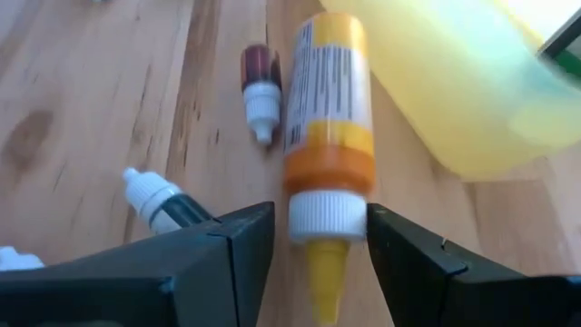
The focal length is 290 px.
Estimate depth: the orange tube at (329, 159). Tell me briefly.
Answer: Somewhere near 9.6 centimetres.
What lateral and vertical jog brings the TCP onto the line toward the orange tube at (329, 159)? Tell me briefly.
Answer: Adjust 0.0 centimetres right and 2.4 centimetres up.
